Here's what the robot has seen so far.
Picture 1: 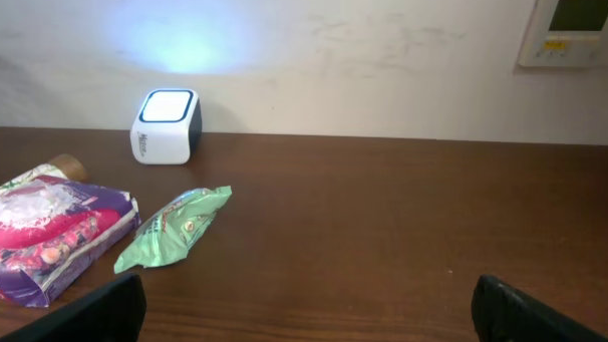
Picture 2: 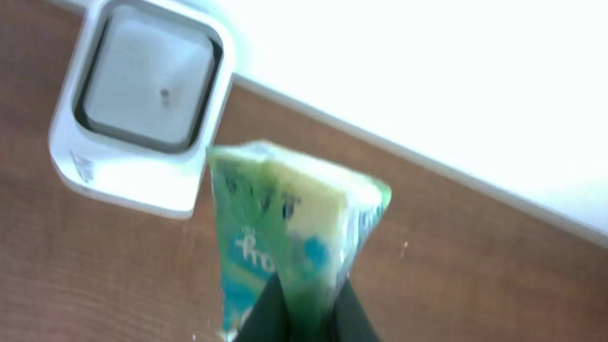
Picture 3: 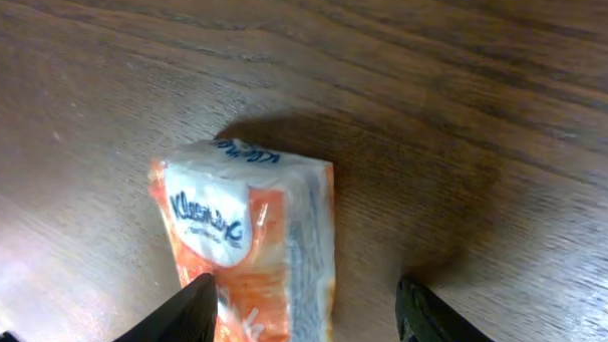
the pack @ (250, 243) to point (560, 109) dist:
7 cm
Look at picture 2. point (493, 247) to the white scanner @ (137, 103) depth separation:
15 cm
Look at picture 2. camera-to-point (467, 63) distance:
21 cm
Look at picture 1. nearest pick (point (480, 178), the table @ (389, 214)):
the table @ (389, 214)
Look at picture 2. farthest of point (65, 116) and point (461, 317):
point (461, 317)
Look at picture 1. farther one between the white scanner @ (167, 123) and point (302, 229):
the white scanner @ (167, 123)
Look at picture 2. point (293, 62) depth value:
26 cm
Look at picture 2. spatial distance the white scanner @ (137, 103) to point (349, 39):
14 cm
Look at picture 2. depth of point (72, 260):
22 cm
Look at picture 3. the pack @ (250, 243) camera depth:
8 cm
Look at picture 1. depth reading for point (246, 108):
61 cm
